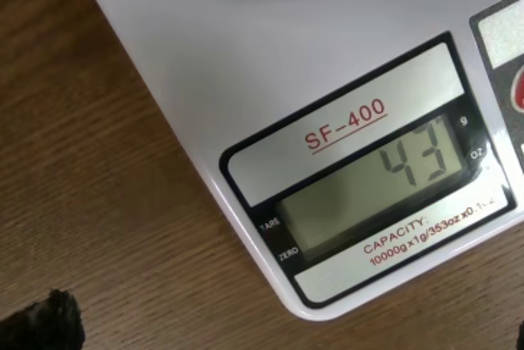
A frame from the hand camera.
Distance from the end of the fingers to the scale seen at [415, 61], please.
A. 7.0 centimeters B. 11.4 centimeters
A
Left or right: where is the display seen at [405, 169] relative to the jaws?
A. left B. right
B
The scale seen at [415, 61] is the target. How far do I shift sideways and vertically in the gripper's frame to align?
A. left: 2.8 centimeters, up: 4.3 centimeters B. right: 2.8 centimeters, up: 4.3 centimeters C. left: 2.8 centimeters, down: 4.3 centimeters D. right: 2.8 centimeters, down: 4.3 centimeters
B
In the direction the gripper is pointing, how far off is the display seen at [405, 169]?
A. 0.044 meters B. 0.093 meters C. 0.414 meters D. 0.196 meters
A
